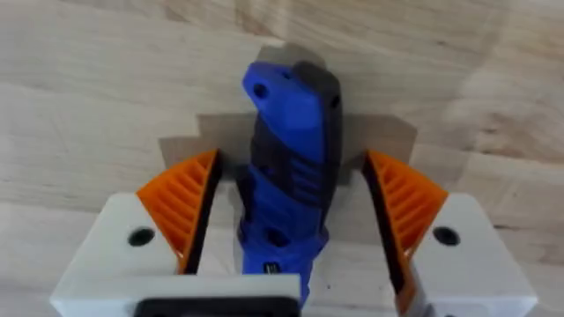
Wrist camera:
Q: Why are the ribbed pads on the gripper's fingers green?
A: The ribbed pads aren't green; they are orange.
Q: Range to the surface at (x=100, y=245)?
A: 13 cm
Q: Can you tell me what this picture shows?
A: A blurry view of a blue and black tool-like object lying on a light wooden surface, between two white gripper fingers with ribbed orange parts.
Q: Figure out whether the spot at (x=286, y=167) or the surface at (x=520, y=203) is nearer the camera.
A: the spot at (x=286, y=167)
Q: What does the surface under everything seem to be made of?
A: It looks like wood, with a pale, streaky grain.
